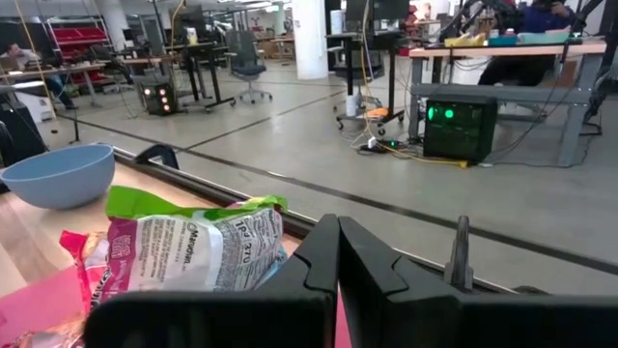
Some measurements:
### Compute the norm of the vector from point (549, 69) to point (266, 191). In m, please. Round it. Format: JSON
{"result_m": 2.5}

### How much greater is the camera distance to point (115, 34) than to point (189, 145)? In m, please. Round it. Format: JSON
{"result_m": 1.6}

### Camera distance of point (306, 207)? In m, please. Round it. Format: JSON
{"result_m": 2.2}

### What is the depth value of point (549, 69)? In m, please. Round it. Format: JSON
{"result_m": 2.5}

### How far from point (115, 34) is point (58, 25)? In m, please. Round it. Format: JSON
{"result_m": 0.7}

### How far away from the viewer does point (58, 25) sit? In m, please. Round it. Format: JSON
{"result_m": 4.8}

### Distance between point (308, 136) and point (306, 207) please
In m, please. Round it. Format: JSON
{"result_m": 1.5}

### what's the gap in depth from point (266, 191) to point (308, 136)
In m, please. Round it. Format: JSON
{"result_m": 1.1}

